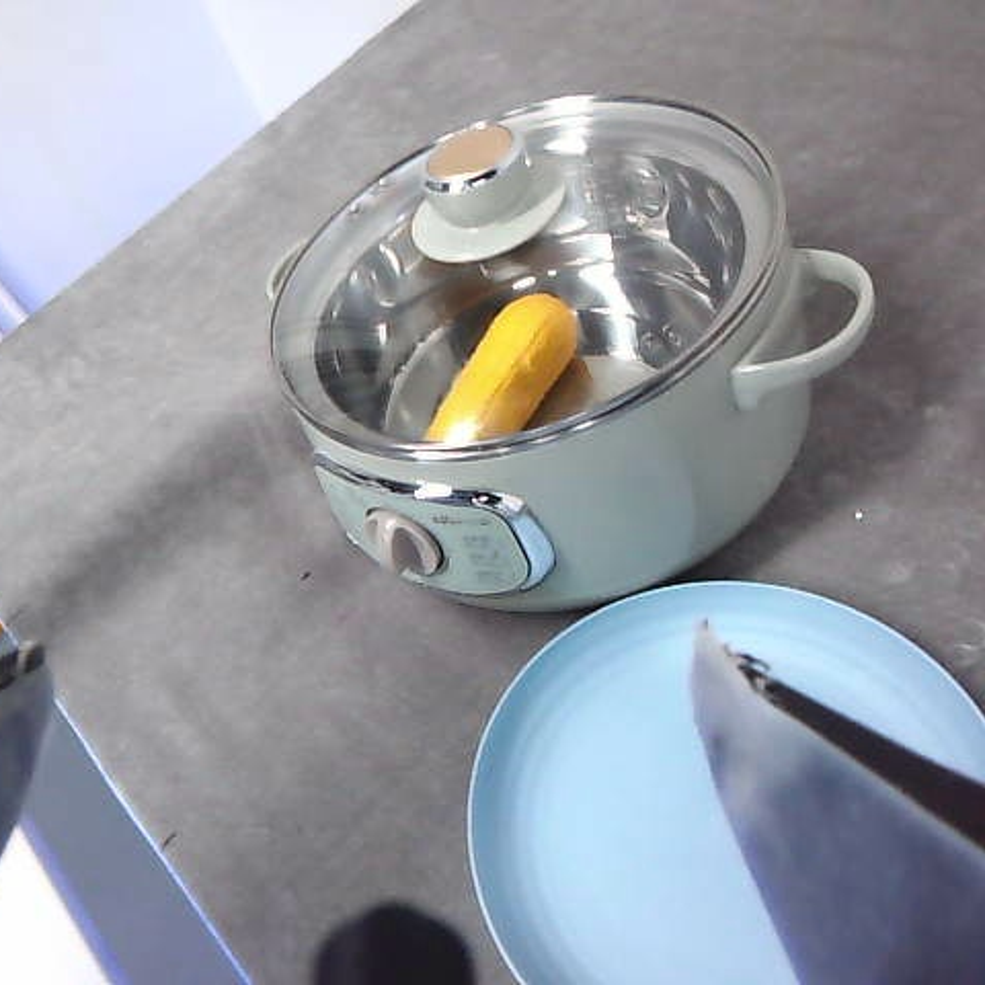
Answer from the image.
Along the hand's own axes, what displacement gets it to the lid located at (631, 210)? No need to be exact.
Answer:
right by 129 millimetres; up by 34 millimetres; forward by 377 millimetres
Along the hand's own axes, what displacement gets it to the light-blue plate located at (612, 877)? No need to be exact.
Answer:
right by 94 millimetres; down by 207 millimetres; forward by 175 millimetres
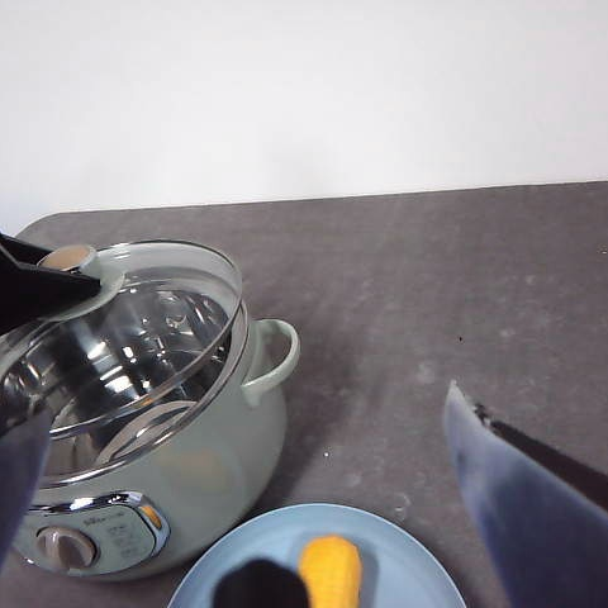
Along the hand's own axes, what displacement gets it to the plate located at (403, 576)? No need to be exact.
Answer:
right by 101 millimetres; down by 235 millimetres; forward by 173 millimetres
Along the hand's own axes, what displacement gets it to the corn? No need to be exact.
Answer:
right by 50 millimetres; down by 216 millimetres; forward by 161 millimetres
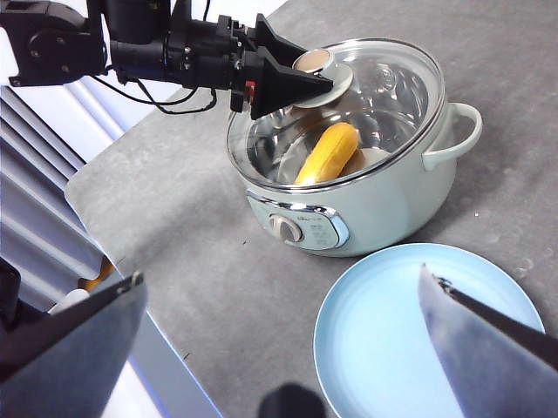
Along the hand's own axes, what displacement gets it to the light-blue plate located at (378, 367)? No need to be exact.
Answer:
right by 88 millimetres; down by 204 millimetres; forward by 177 millimetres
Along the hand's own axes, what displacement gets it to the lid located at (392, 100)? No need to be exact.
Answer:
right by 129 millimetres; up by 21 millimetres; forward by 373 millimetres
